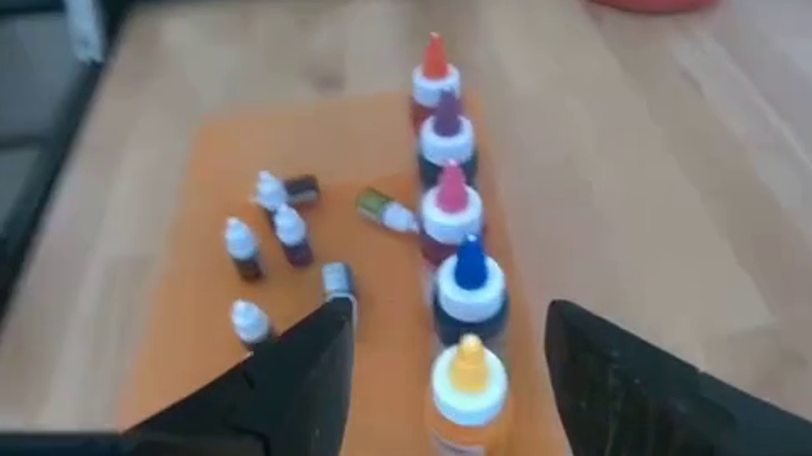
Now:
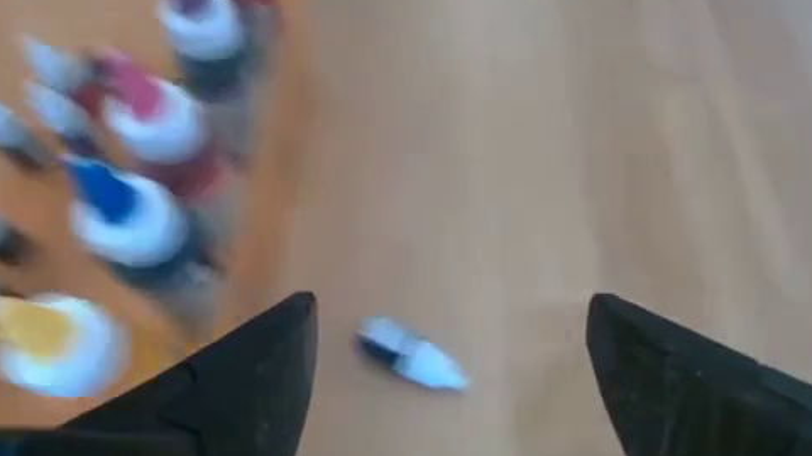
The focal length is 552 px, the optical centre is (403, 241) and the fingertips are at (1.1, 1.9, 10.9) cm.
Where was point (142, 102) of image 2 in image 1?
[457, 197]
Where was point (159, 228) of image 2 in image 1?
[497, 290]
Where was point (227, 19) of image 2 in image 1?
[470, 133]
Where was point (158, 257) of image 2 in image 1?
[495, 312]
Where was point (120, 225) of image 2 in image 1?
[475, 288]
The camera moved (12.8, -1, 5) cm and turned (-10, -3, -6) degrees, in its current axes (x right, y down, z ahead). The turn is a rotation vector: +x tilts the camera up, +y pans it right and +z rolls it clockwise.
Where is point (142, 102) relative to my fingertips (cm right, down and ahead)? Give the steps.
Match in image 1: (457, 197)
Lens distortion: small
Corrected for the turn = (457, 197) rotated by (10, 3, 6) degrees = (498, 105)
Disparity in x = 498 - 142 = 356 px
Pixels from centre = 498 - 403 = 95 px
Depth = (focal length * move right - pixels from centre * move ahead) / disparity = (552 * 12.8 - 95 * 5) / 356 = (7065.6 - 475) / 356 = 6590.6 / 356 = 18.5 cm
Right of the camera = (x - centre x) * depth / focal length = (142 - 403) * 18.5 / 552 = -8.7 cm
Down from the camera = (y - centre y) * depth / focal length = (102 - 241) * 18.5 / 552 = -4.7 cm
Offset = (right, down, depth) - fingertips = (-8.7, -4.7, 18.5) - (1.1, 1.9, 10.9) = (-9.8, -6.6, 7.6) cm
Would the fingertips close on that exact spot? no
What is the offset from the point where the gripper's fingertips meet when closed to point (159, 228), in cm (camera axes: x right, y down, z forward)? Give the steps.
Match in image 1: (497, 290)
Lens distortion: small
Corrected for the turn = (497, 290) rotated by (10, 3, 6) degrees = (526, 205)
Disparity in x = 526 - 159 = 367 px
Pixels from centre = 526 - 403 = 123 px
Depth = (focal length * move right - pixels from centre * move ahead) / disparity = (552 * 12.8 - 123 * 5) / 367 = (7065.6 - 615) / 367 = 6450.6 / 367 = 17.6 cm
Right of the camera = (x - centre x) * depth / focal length = (159 - 403) * 17.6 / 552 = -7.8 cm
Down from the camera = (y - centre y) * depth / focal length = (228 - 241) * 17.6 / 552 = -0.4 cm
Offset = (right, down, depth) - fingertips = (-7.8, -0.4, 17.6) - (1.1, 1.9, 10.9) = (-8.9, -2.3, 6.7) cm
Would the fingertips close on that exact spot? no
